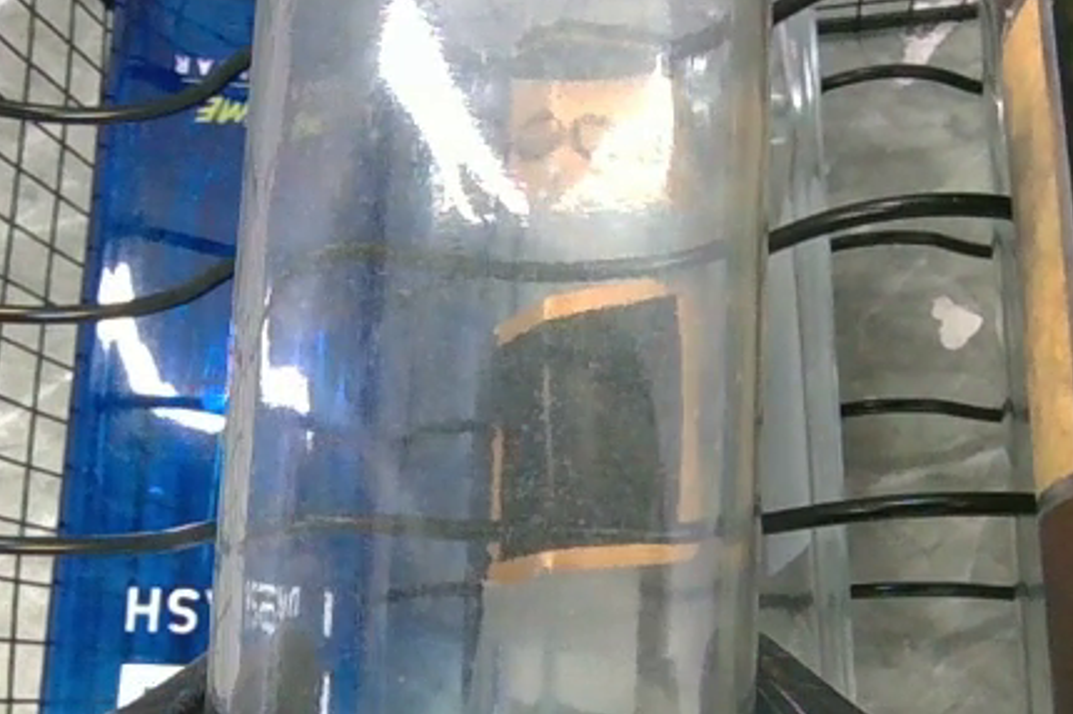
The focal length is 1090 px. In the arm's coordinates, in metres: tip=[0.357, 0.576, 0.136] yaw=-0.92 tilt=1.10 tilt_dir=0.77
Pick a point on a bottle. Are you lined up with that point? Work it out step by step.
Bottle: pixel (492, 562)
Going straight down, the gripper lands at: (511, 655)
Offset right in the picture: about 0.009 m
Offset up in the picture: about 0.006 m
Picture right, in the arm's axes = (cos(yaw), sin(yaw)) = (cos(-0.92), sin(-0.92)) = (0.606, -0.796)
Picture up, in the arm's axes = (-sin(yaw), cos(yaw)) = (0.796, 0.606)
Move = offset right * picture right + offset up * picture up = 0.009 * (0.606, -0.796) + 0.006 * (0.796, 0.606) = (0.010, -0.004) m
New position = tip + move = (0.357, 0.576) + (0.010, -0.004) = (0.367, 0.572) m
Length of the move = sqrt(0.010^2 + (-0.004)^2) = 0.011 m
Lined up (within 0.02 m)? 0.011 < 0.02, so yes
